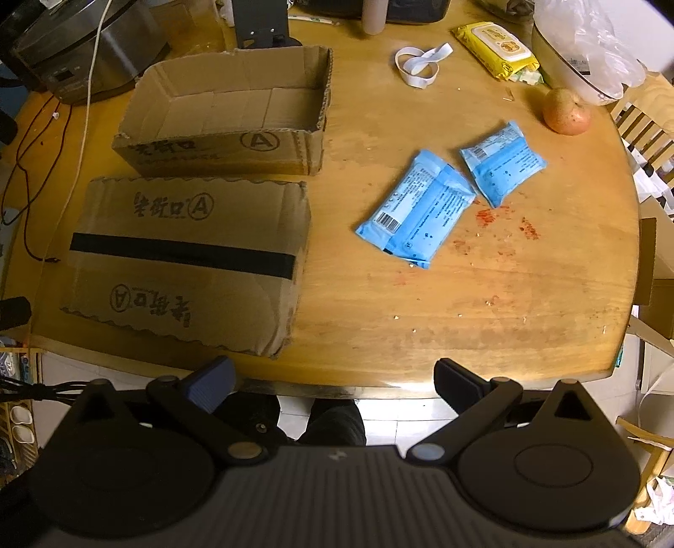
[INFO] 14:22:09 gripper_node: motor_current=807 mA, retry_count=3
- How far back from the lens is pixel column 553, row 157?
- 33.3 cm
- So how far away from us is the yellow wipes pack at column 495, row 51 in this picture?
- 32.0 cm
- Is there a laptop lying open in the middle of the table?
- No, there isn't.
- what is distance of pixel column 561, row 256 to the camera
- 31.1 cm
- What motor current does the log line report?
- The log line reports a motor current of 807 mA.
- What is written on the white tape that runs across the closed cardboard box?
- The tape across the closed box is black, not white, and no writing is visible on it.
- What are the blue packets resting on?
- A wooden table.
